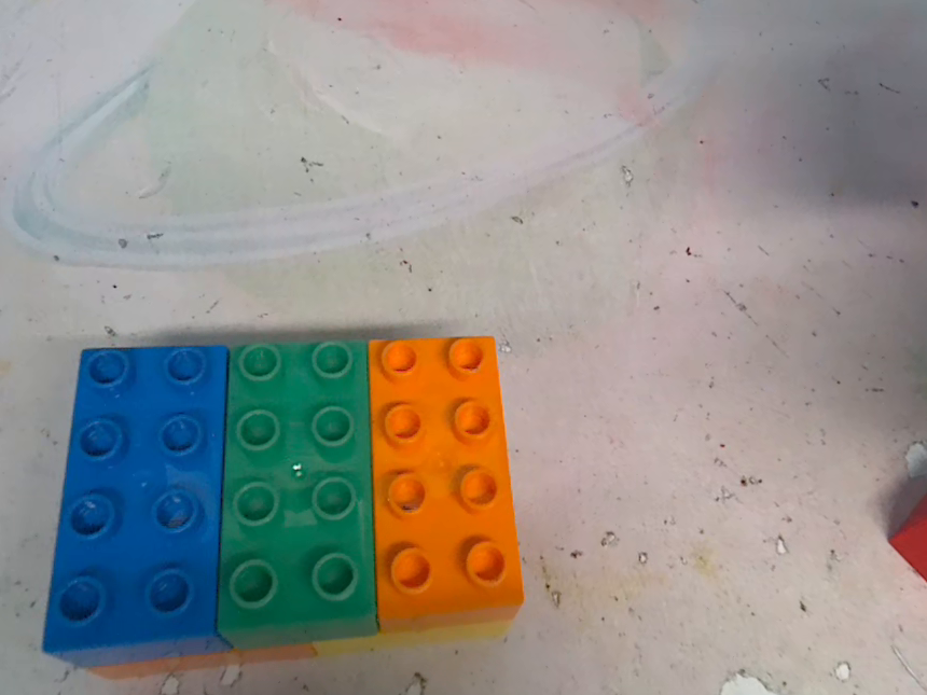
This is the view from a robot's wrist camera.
If you cropped inward from the right edge of this photo, which would be cut off first, the green brick @ [298, 452] or the built block @ [139, 532]?
The green brick.
Sweeping the built block @ [139, 532] closer to the green brick @ [298, 452]: fingers go on which side of the built block @ [139, 532], right or left, in the camera view?
Left.
